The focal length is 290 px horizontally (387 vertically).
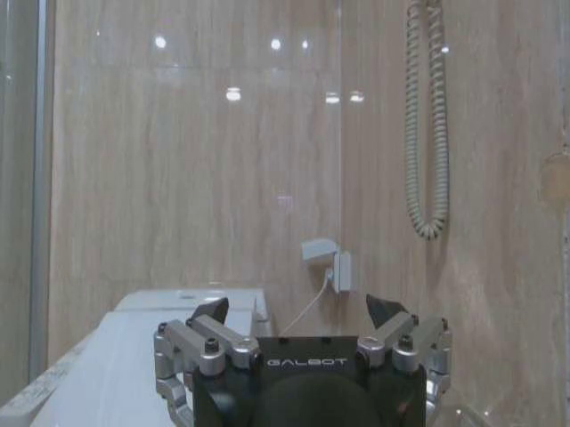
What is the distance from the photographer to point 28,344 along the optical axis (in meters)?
0.96

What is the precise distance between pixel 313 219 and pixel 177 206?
0.48 m

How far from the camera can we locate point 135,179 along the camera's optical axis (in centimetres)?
100.6

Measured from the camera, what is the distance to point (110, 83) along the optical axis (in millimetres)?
1010

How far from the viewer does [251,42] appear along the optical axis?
3.478 feet

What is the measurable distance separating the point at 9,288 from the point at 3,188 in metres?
0.24

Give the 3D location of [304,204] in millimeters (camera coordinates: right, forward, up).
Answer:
(59, 1062, 44)

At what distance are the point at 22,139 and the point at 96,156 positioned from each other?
0.22 meters

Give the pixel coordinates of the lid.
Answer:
(117, 374)

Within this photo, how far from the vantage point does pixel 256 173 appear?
3.443 feet

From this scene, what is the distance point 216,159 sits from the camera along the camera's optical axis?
3.403 ft

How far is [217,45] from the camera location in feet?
3.44

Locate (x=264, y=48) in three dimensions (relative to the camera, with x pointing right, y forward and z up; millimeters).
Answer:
(-88, 1065, 476)

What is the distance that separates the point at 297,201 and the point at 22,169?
924 mm

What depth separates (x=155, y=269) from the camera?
1002 mm
